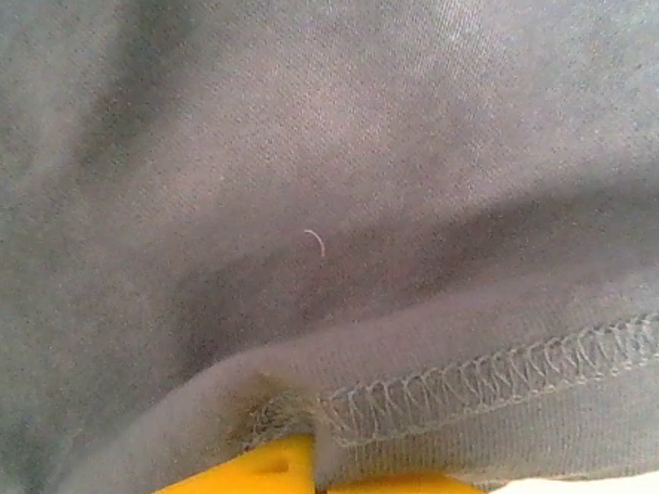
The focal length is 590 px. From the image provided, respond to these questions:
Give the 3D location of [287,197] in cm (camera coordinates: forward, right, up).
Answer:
(9.6, -0.7, 0.8)

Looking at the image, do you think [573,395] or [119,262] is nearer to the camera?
[573,395]

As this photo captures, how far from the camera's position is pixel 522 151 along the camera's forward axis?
0.089 m

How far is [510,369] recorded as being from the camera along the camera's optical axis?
7.7cm

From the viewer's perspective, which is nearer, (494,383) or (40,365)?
(494,383)

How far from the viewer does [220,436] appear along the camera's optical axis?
0.300 ft

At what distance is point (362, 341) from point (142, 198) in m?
0.043

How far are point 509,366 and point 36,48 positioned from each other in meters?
0.085

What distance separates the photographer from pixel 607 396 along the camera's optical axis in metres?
0.077

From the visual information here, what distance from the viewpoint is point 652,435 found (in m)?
0.080

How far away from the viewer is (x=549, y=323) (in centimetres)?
7.9

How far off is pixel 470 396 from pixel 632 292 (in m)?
0.026

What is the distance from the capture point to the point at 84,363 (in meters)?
0.104

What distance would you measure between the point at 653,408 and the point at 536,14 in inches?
2.26

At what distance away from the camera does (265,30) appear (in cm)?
8.9

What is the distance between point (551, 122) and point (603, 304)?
0.092 ft

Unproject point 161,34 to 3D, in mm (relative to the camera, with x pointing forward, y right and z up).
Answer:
(89, -26, 32)

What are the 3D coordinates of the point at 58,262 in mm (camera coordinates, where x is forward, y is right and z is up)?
(100, -47, -3)

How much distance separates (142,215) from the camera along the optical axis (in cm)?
9.7

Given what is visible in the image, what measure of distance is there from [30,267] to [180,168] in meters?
0.032
